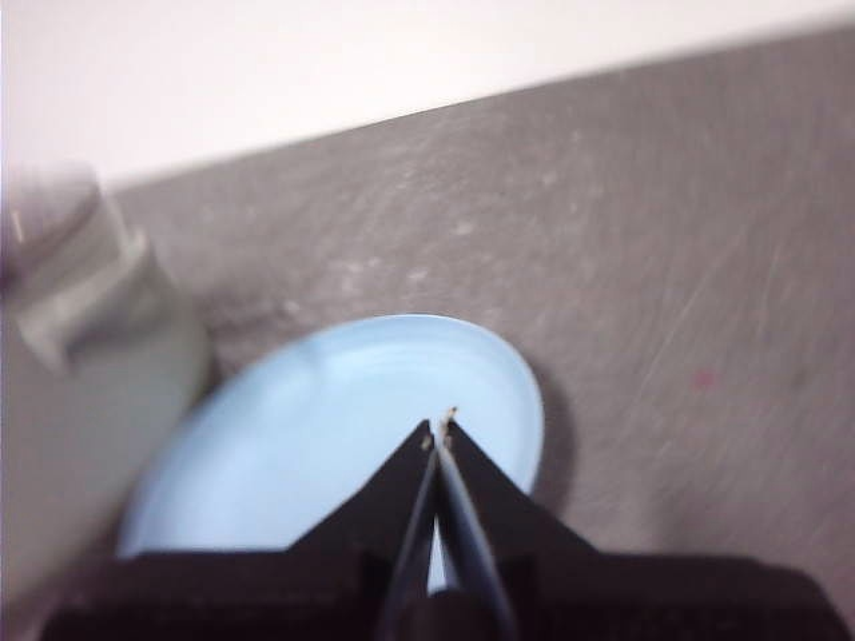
lateral move to align with the blue plate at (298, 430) ... left: 7.7 cm
tool tip to the blue plate along axis ... 17.5 cm
